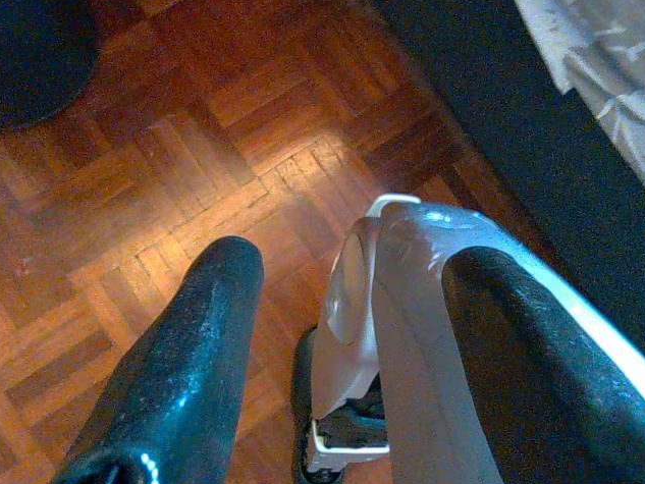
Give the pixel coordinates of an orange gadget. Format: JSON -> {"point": null}
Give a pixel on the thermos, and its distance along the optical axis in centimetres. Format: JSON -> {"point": null, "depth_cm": null}
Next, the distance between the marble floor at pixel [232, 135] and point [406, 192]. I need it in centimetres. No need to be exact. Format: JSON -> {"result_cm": null}
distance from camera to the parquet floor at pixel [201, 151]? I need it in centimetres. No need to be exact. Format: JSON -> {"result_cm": 57}
